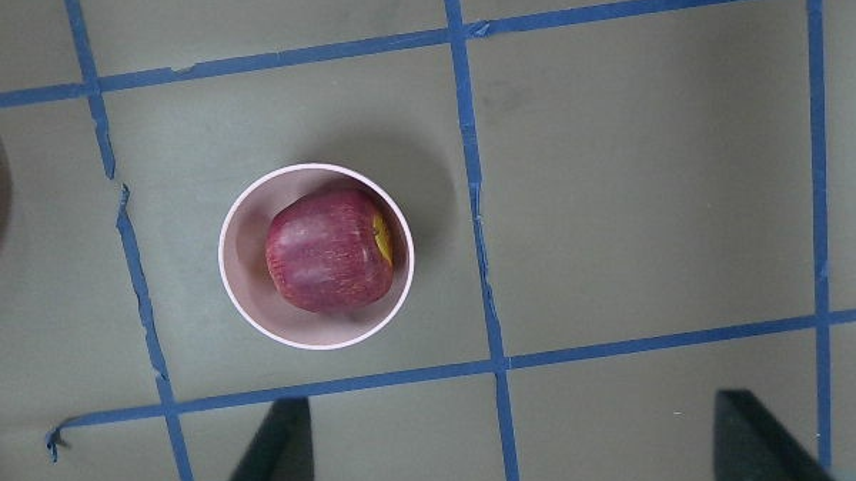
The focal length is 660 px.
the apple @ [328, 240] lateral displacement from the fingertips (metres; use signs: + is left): 0.091
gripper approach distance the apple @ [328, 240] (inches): 9.1
